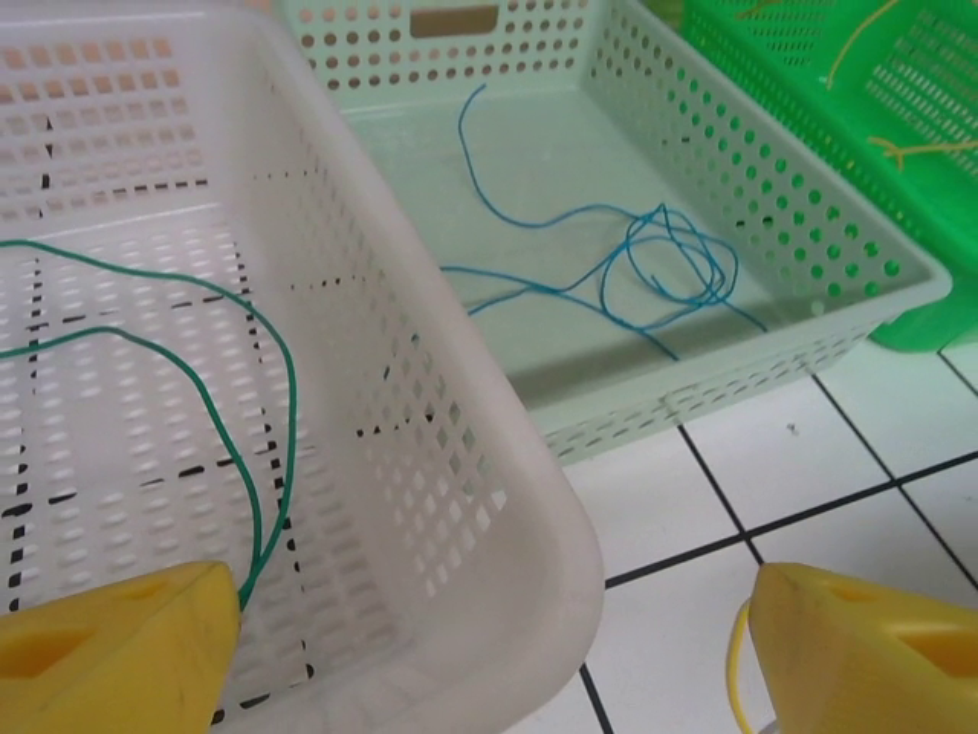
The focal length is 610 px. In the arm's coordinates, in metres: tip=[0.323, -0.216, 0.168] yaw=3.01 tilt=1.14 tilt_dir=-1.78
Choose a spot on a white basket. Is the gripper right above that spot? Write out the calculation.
White basket: at (174, 141)
Where the gripper would land: (450, 674)
Error right in the image ≈ -0.159 m
Error up in the image ≈ 0.272 m
Image right, in the arm's axes = (cos(yaw), sin(yaw)) = (cos(3.01), sin(3.01)) = (-0.991, 0.131)
Image up, in the arm's axes = (-sin(yaw), cos(yaw)) = (-0.131, -0.991)
Move = error right × image right + error up × image up = -0.159 × (-0.991, 0.131) + 0.272 × (-0.131, -0.991) = (0.122, -0.290) m
Goal = tip + move = (0.323, -0.216) + (0.122, -0.290) = (0.445, -0.506) m
Distance to move = √(0.122² + (-0.290)²) = 0.315 m
Lined up (within 0.02 m)? 0.315 ≥ 0.02, so no
